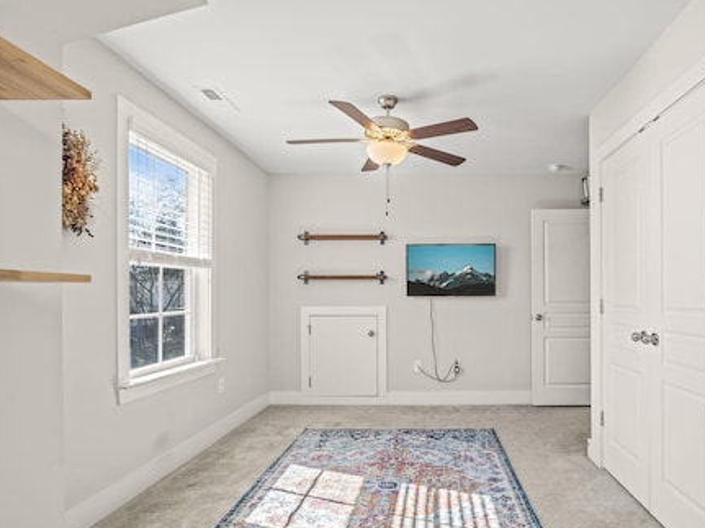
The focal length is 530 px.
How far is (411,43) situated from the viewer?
9.19ft

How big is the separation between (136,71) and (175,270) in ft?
4.45

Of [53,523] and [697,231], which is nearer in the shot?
[53,523]

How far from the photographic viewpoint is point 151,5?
7.77 ft

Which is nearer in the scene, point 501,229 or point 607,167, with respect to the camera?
point 607,167

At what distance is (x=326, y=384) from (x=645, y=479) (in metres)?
3.51

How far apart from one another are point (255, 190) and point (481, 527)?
12.9 ft

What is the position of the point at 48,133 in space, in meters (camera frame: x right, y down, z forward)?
(-0.85, -0.36, 1.62)

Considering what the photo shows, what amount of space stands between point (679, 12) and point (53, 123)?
260 cm

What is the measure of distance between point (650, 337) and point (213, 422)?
10.6ft

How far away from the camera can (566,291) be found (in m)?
5.29

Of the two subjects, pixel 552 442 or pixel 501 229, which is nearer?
pixel 552 442

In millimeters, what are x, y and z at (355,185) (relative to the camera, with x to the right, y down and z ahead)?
(56, -835, 5747)

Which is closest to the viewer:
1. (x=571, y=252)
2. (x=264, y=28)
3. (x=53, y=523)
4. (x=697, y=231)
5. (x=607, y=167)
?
(x=53, y=523)

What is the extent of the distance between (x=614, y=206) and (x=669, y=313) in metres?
0.97

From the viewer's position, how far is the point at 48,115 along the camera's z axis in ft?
5.34

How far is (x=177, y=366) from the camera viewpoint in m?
3.82

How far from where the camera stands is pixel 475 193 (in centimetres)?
560

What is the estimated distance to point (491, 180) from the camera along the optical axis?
220 inches

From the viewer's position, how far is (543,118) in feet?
12.7

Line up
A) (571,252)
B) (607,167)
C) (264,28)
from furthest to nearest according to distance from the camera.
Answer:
(571,252) > (607,167) > (264,28)

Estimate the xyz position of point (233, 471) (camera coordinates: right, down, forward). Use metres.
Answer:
(-0.77, 1.37, 3.50)

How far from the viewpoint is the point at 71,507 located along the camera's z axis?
2.59m
